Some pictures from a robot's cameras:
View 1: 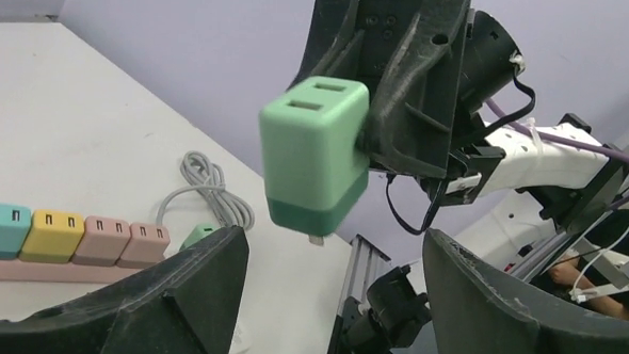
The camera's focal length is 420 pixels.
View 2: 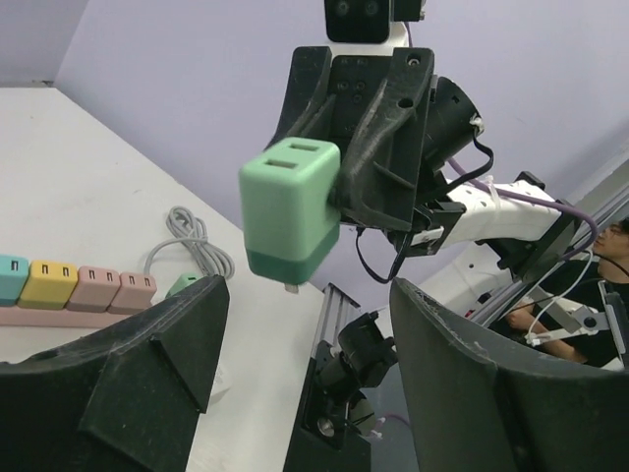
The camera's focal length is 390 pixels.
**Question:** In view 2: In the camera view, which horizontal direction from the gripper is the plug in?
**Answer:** Left

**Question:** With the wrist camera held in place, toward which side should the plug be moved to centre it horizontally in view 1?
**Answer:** Right

